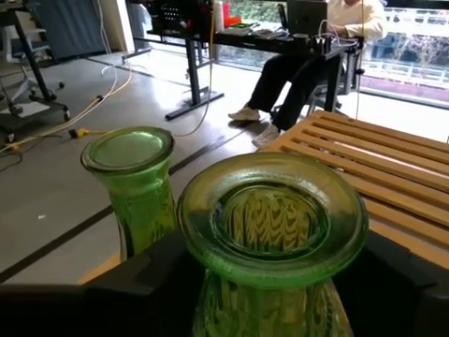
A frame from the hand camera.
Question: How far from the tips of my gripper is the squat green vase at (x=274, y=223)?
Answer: around 3.0 cm

